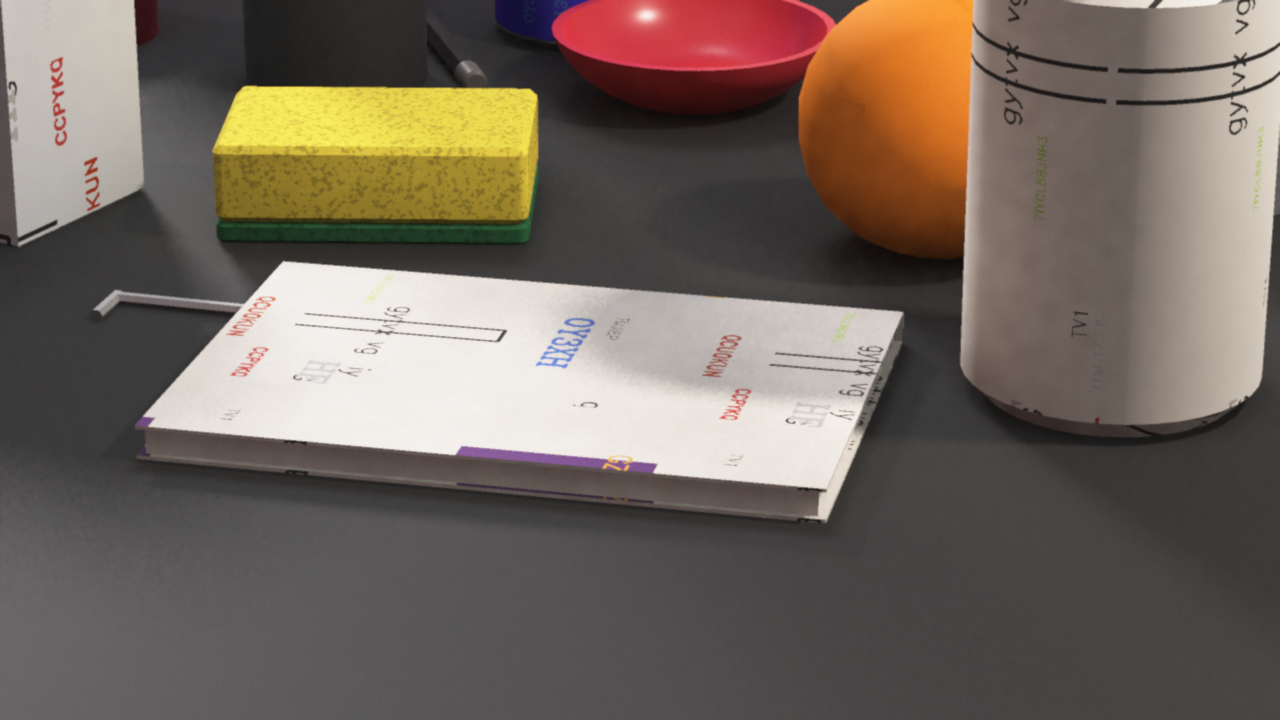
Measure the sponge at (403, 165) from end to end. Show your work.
Actual size ≈ 9.3 cm
Opposite edges: (213, 164), (537, 166)
Apparent size = √((537 − 213)² + (166 − 164)²) = 324 px
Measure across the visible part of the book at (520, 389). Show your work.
Actual size ≈ 17.6 cm
Opposite edges: (191, 363), (869, 418)
Apparent size = √((869 − 191)² + (418 − 363)²) = 680 px
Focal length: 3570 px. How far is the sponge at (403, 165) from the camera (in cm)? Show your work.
Distance = focal length × actual size / apparent size = 3570 × 9.3 / 324 = 102.5 cm
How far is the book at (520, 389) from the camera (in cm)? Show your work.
Distance = focal length × actual size / apparent size = 3570 × 17.6 / 680 = 92.4 cm
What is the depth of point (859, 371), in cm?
91.9
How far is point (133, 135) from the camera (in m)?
1.07
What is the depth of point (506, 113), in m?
1.05
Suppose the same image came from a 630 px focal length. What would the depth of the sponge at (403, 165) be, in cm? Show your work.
Distance = focal length × actual size / apparent size = 630 × 9.3 / 324 = 18.1 cm
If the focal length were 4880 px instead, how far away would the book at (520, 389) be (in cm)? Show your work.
Distance = focal length × actual size / apparent size = 4880 × 17.6 / 680 = 126.3 cm
